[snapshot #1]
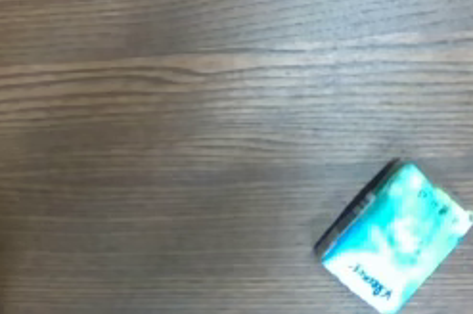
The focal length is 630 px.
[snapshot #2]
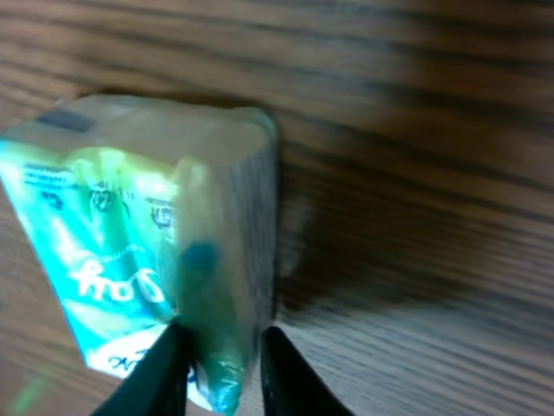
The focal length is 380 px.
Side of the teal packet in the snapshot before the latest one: right.
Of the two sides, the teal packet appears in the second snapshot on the left.
